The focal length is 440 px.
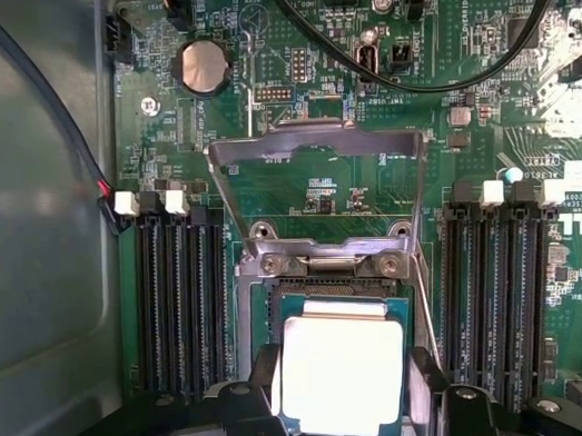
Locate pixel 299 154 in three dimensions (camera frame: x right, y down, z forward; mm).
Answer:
(4, -25, 177)

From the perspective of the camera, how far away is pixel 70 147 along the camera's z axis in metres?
0.164

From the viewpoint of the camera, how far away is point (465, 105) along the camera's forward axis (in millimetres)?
166

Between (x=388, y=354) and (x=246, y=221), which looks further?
(x=246, y=221)

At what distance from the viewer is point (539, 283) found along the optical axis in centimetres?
16.0

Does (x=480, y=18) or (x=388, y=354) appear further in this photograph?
(x=480, y=18)

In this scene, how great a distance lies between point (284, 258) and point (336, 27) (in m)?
0.093

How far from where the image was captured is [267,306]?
177mm

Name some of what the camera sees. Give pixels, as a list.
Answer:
- single green-board socket (331, 289)

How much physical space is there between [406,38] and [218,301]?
12.7 cm

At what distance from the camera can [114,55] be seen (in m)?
0.180

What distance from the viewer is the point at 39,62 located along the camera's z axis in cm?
15.0

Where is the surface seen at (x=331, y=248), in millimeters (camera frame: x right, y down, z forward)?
(15, 12, 165)

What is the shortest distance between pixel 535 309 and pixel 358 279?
6.8 cm

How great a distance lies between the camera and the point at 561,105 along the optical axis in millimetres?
160

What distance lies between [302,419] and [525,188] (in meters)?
0.107

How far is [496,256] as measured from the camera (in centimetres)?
16.2
